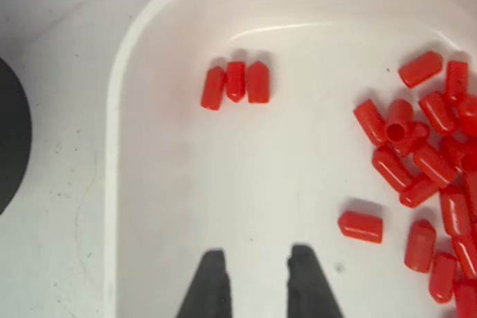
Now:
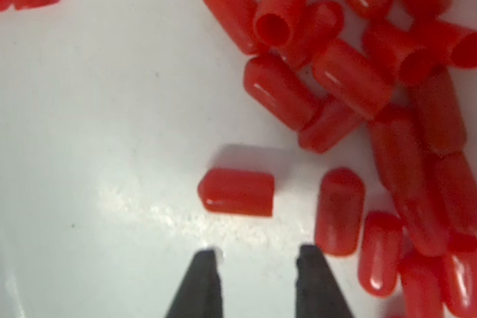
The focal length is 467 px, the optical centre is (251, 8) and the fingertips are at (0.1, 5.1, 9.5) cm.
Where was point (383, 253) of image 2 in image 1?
[444, 274]
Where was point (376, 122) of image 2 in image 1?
[444, 193]
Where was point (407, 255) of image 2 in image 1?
[459, 277]
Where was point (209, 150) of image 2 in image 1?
[343, 200]
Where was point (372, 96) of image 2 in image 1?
[444, 177]
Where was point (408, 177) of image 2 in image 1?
[461, 228]
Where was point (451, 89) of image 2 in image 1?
out of view
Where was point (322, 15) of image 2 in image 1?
[418, 129]
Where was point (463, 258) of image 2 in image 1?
out of view
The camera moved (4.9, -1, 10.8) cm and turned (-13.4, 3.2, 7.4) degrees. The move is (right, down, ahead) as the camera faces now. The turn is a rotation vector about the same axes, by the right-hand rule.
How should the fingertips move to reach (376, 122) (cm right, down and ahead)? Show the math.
Same point in image 1: (444, 193)
Lens distortion: small, but non-square pixels can throw off triangulation
Depth ≈ 11.0 cm
Right of the camera ≈ 2.9 cm
Down from the camera ≈ 2.5 cm
From the fingertips = (right, down, depth) - fingertips = (2.9, 2.5, 11.0) - (0.1, 5.1, 9.5) = (2.8, -2.6, 1.5) cm
Would closing now pinch that exact spot? no
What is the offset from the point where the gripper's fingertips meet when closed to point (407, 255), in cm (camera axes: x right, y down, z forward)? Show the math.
Same point in image 1: (459, 277)
Lens distortion: small
With the camera's turn undone = (459, 277) rotated by (13.4, -3.2, -7.4) degrees = (434, 120)
Parallax in y = 120 - 255 = -135 px
Pixels from centre = 120 - 8 = 112 px
Depth = (focal length × move down - pixels from centre × move ahead) / parallax = (467 × (-1) - 112 × 10.8) / (-135) = (-467 - 1209.6) / (-135) = -1676.6 / (-135) = 12.4 cm
Right of the camera ≈ 4.1 cm
Down from the camera ≈ 6.1 cm
From the fingertips = (right, down, depth) - fingertips = (4.1, 6.1, 12.4) - (0.1, 5.1, 9.5) = (4.0, 1.0, 2.9) cm
Would closing now pinch that exact spot? no
